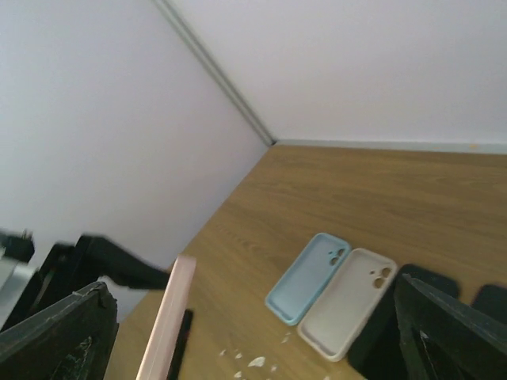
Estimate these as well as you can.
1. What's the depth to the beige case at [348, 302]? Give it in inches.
16.3 in
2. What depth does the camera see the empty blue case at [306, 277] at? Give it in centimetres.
49.0 cm
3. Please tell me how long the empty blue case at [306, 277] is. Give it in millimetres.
154 mm
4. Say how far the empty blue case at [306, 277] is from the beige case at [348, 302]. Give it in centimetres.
8.9 cm
